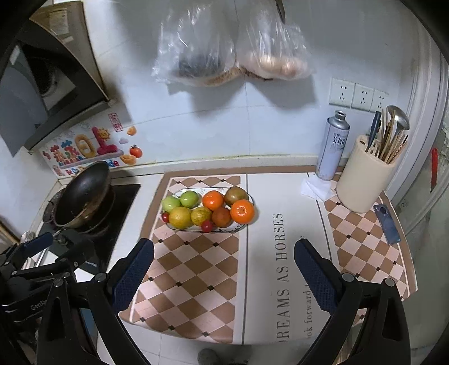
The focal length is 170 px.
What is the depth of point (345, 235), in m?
0.393
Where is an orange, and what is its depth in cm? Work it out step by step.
Pixel: (242, 209)
Edge pixels: (230, 211), (254, 211)
Size in pixels = 254 - 230 = 24 px
Real size: about 5.9 cm
Distance from the camera = focal length * real size / size in pixels = 170 * 5.9 / 24 = 41.8 cm
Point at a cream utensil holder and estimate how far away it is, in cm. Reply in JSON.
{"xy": [365, 175], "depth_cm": 34.9}
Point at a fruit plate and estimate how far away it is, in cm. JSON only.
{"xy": [234, 227], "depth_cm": 45.7}
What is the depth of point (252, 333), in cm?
27.9
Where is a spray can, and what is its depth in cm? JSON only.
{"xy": [337, 127], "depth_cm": 39.7}
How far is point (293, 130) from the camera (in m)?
0.514
